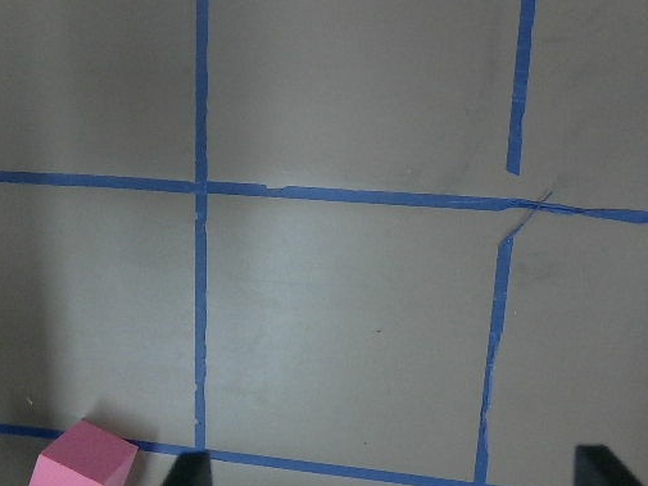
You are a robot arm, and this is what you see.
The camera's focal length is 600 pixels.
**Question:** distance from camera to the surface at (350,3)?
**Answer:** 438 millimeters

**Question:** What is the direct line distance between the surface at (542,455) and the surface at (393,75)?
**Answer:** 324 millimeters

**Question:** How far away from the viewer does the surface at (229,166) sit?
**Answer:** 477 millimeters

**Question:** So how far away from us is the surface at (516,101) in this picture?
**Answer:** 429 millimeters

